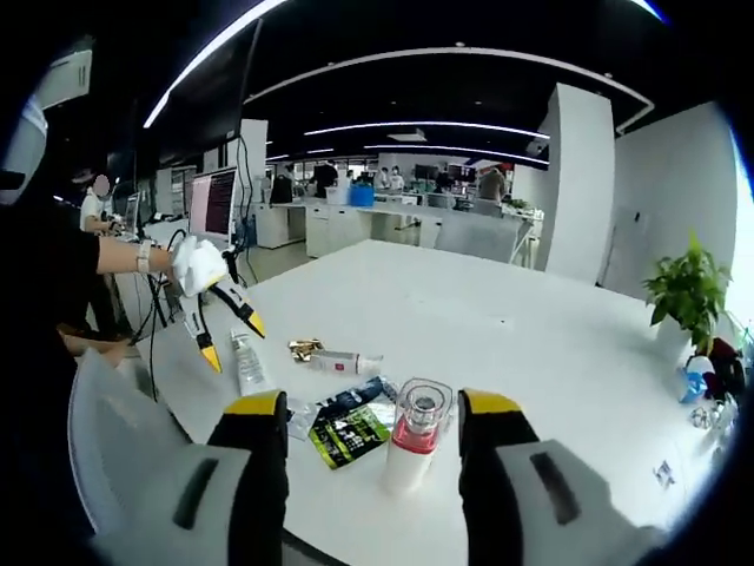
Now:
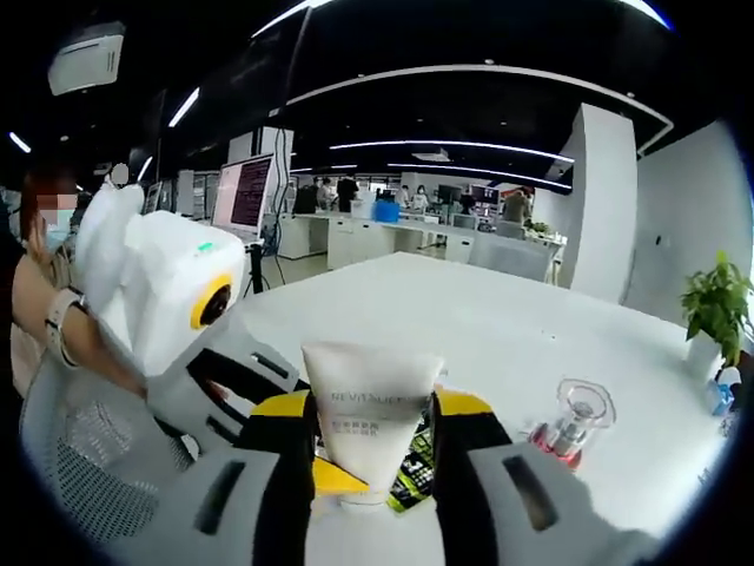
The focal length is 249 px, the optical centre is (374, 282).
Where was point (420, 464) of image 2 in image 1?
[353, 433]
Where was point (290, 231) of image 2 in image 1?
[268, 221]
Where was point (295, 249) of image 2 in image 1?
[274, 238]
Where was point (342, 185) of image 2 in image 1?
[318, 171]
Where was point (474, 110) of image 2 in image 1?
[447, 91]
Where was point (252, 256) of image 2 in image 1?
[227, 259]
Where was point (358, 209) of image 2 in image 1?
[334, 195]
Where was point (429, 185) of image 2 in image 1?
[406, 165]
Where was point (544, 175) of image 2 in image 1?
[523, 151]
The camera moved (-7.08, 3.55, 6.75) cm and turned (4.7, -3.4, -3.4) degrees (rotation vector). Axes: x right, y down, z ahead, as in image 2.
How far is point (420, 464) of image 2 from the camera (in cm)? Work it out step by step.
In image 1: (353, 433)
Lens distortion: too large to triangulate
Depth by eye ≈ 20.2 cm
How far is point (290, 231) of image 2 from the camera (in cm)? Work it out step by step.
In image 1: (268, 221)
Lens distortion: too large to triangulate
Depth by eye ≈ 361.0 cm
